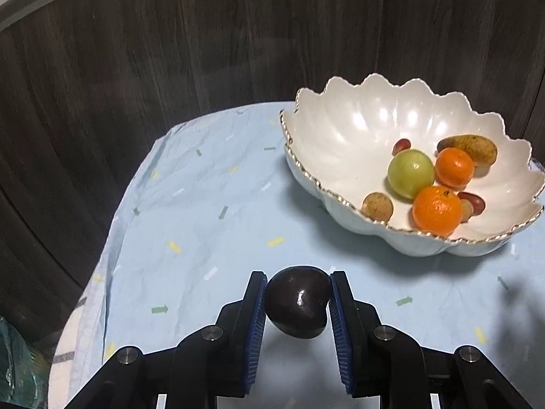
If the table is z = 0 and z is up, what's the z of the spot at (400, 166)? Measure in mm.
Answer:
Its height is 42 mm.
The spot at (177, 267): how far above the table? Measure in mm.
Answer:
It's 0 mm up.
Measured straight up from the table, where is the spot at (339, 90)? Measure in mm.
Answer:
Its height is 56 mm.
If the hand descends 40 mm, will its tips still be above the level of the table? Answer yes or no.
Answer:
Yes
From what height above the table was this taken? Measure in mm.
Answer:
It's 199 mm up.
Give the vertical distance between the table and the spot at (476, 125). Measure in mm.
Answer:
Its height is 50 mm.
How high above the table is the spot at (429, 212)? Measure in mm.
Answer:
Its height is 34 mm.
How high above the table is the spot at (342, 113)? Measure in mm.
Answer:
Its height is 32 mm.
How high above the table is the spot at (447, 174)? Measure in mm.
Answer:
It's 26 mm up.
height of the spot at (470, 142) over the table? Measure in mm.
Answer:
It's 53 mm up.
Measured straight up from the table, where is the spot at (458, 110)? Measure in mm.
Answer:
Its height is 55 mm.
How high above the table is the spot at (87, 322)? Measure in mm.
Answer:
It's 0 mm up.
